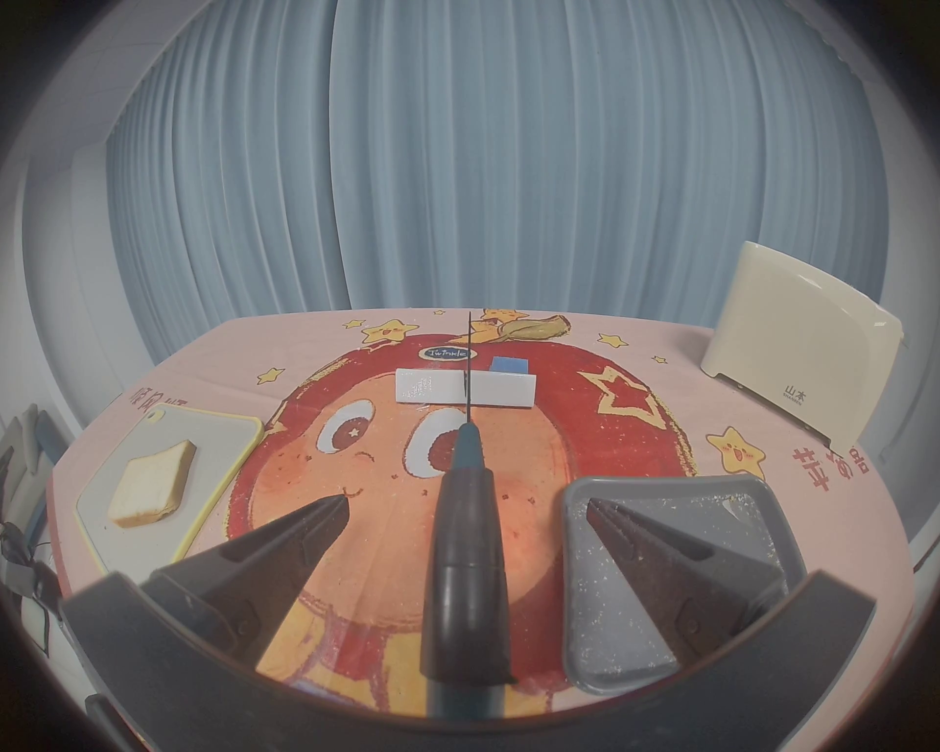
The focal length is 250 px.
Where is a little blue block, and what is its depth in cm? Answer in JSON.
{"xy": [510, 364], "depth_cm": 26.3}
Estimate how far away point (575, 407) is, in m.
0.203
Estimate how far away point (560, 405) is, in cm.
20.6
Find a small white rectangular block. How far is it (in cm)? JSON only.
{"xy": [426, 387], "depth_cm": 21.0}
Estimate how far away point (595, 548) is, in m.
0.104
